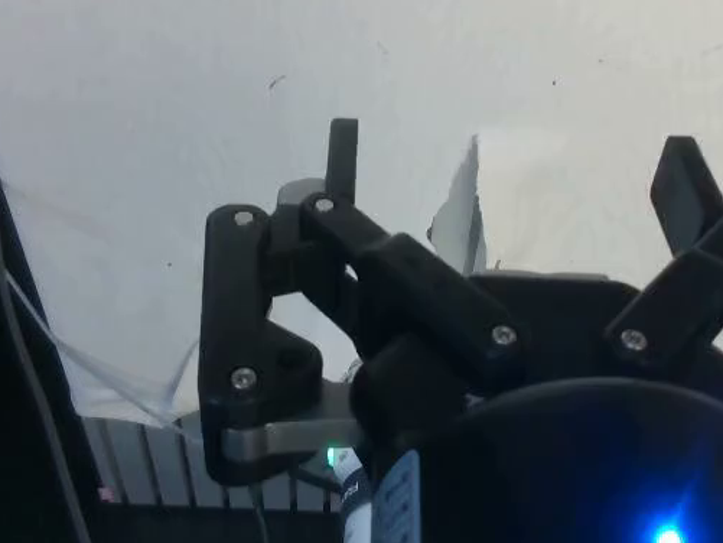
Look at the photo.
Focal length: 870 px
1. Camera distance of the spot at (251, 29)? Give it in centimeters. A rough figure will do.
59 cm.
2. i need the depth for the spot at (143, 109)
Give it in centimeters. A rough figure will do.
64 cm.
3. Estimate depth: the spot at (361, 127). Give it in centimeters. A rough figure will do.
65 cm.
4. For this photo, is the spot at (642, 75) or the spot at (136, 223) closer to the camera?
The spot at (642, 75).
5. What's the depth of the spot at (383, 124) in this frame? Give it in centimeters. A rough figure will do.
64 cm.
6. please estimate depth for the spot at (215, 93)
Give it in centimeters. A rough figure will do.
63 cm.
